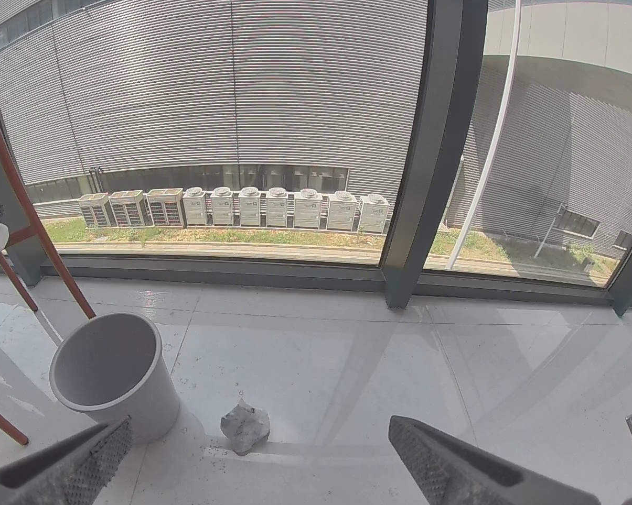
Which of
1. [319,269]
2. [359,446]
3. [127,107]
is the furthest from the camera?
[319,269]

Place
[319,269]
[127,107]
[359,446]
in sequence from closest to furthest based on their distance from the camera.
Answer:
[359,446] < [127,107] < [319,269]

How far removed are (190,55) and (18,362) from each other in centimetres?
106.9

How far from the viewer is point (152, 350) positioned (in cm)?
47.3

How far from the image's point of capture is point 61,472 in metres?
0.033

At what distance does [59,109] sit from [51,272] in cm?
67.5

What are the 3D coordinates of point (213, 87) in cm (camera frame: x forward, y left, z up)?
(67.5, 26.5, 47.0)

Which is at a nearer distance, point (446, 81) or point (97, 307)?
point (446, 81)

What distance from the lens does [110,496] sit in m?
0.314

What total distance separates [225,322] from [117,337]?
1.140ft

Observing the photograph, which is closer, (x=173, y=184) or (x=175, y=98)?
(x=175, y=98)

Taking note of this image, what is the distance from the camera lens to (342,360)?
0.723 m

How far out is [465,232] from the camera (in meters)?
0.989

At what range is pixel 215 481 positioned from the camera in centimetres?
40.8

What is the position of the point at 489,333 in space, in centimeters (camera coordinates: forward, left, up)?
(88.2, -62.4, -26.4)

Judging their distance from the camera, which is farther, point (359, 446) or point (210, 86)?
point (210, 86)

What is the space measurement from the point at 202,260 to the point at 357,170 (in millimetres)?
616

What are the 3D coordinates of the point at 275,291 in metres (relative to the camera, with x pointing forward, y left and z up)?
(0.926, 0.139, -0.133)

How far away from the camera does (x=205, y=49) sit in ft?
2.023

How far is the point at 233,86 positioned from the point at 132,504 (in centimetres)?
104.0

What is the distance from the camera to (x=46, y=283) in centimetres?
78.7

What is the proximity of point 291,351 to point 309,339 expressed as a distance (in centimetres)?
6.9

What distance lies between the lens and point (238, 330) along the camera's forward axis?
2.502ft
